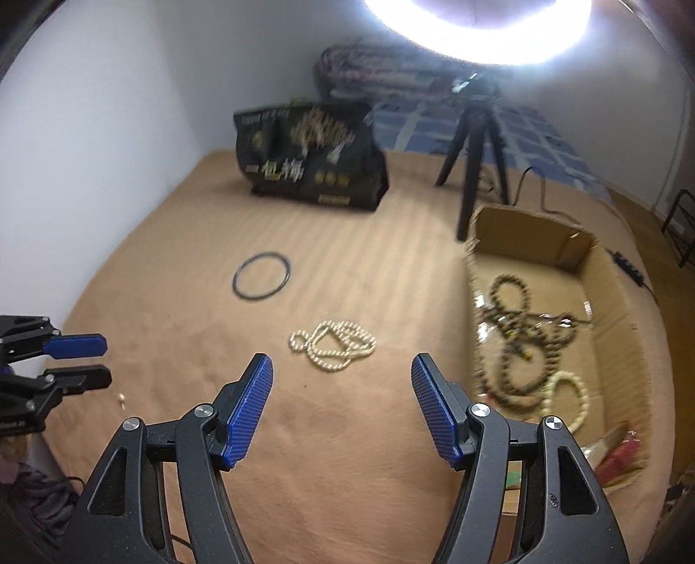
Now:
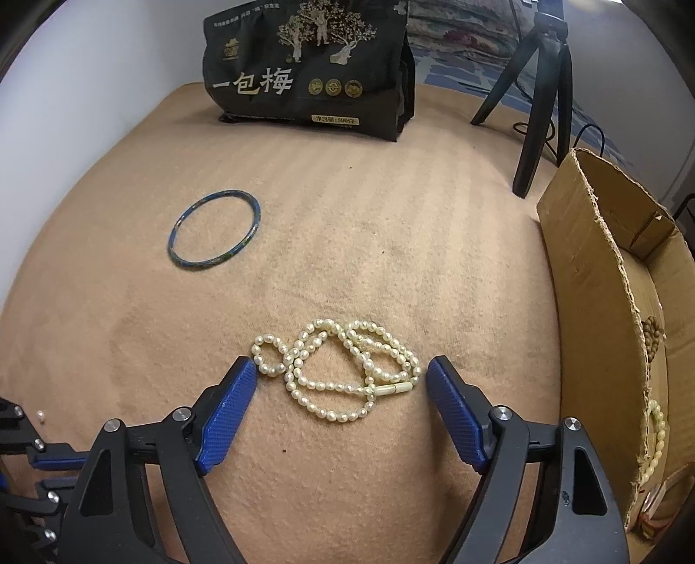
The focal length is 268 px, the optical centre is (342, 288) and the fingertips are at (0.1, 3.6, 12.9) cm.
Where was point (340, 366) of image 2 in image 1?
[333, 344]
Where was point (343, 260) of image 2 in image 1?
[337, 293]
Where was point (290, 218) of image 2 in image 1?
[308, 270]
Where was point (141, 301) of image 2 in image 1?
[219, 317]
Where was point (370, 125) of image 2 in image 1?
[357, 202]
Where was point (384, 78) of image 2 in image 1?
[361, 172]
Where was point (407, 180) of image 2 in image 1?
[378, 242]
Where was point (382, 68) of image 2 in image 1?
[360, 165]
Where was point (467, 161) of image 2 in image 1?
[422, 222]
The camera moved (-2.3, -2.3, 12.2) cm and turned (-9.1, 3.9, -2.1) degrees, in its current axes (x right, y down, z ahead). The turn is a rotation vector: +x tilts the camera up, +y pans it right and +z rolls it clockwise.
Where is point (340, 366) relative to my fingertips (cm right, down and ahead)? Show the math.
Same point in image 1: (333, 344)
Lens distortion: small
Without the rotation = (333, 344) rotated by (9.1, -3.9, 2.1) degrees = (314, 300)
Shift in y = 300 - 366 = -66 px
Pixels from centre = 300 - 288 = 12 px
Depth = (focal length × move down - pixels from centre × move ahead) / shift = (268 × (-2.3) - 12 × 12.2) / (-66) = (-616.4 - 146.4) / (-66) = -762.8 / (-66) = 11.6 cm
Right of the camera ≈ -0.1 cm
Down from the camera ≈ 3.5 cm
From the fingertips = (right, down, depth) - fingertips = (-0.1, 3.5, 11.6) - (0.1, 3.6, 12.9) = (-0.2, -0.1, -1.3) cm
Would the fingertips close on that exact spot? yes
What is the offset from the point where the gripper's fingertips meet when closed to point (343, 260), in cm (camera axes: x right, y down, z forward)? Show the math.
Same point in image 1: (337, 293)
Lens distortion: small
Without the rotation = (337, 293) rotated by (9.1, -3.9, 2.1) degrees = (319, 250)
Shift in x = 319 - 343 = -24 px
Pixels from centre = 319 - 342 = -23 px
Depth = (focal length × move right - pixels from centre × move ahead) / shift = (268 × (-2.3) - (-23) × 12.2) / (-24) = (-616.4 - (-280.6)) / (-24) = -335.8 / (-24) = 14.0 cm
Right of the camera = (x - centre x) × depth / focal length = (343 - 342) × 14.0 / 268 = 0.1 cm
Down from the camera = (y - centre y) × depth / focal length = (260 - 288) × 14.0 / 268 = -1.5 cm
From the fingertips = (right, down, depth) - fingertips = (0.1, -1.5, 14.0) - (0.1, 3.6, 12.9) = (0.0, -5.1, 1.1) cm
Would the fingertips close on that exact spot? no
